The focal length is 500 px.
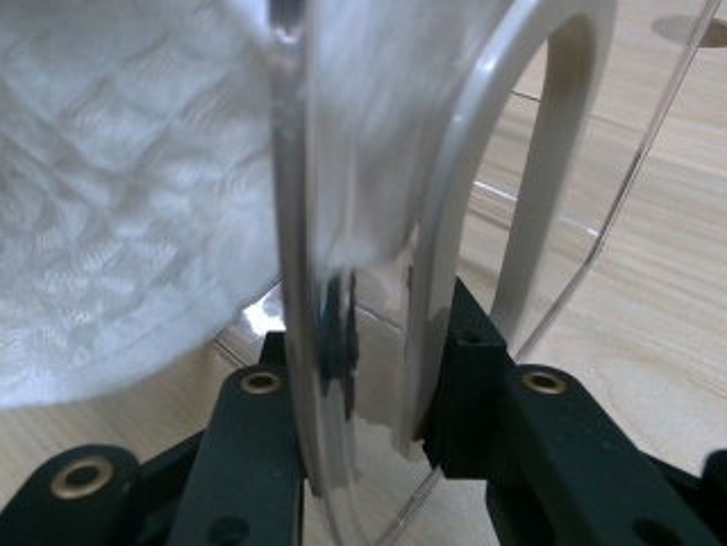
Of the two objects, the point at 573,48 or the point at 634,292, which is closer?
the point at 573,48

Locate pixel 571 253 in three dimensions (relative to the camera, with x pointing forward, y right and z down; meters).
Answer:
(0.181, 0.074, -0.007)

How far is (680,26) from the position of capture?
1.020 ft

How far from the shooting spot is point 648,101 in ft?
0.820

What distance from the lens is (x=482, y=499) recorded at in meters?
0.123

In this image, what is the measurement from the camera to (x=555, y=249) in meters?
0.183

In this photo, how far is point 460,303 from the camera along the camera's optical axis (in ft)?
0.272

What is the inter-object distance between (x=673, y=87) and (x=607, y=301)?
0.518ft

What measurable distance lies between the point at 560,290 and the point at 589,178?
2.60 inches

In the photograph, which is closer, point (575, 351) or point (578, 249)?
point (575, 351)

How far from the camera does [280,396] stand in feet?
0.229

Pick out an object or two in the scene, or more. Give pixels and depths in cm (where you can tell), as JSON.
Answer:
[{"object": "cloth", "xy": [80, 228]}, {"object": "box wall", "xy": [305, 342], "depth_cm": 5.6}]

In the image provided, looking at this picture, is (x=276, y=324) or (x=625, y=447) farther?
(x=276, y=324)

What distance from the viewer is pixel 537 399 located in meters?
0.067

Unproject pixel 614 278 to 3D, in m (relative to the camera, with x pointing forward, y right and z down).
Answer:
(0.173, 0.085, 0.002)

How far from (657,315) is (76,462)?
166mm

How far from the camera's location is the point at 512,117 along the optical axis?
246 mm
